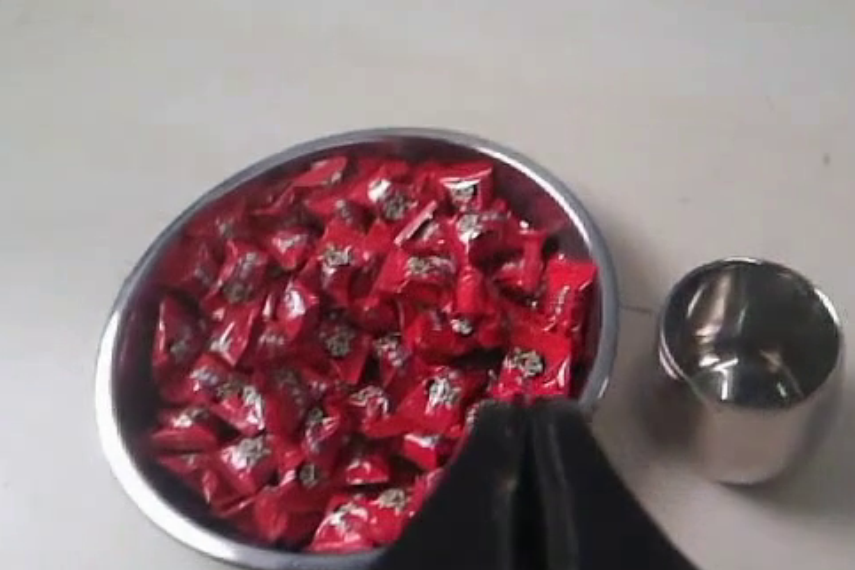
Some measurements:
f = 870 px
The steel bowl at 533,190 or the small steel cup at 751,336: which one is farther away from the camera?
steel bowl

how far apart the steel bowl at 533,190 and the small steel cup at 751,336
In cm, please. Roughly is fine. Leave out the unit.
13

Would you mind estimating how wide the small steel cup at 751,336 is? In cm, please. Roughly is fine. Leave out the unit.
6

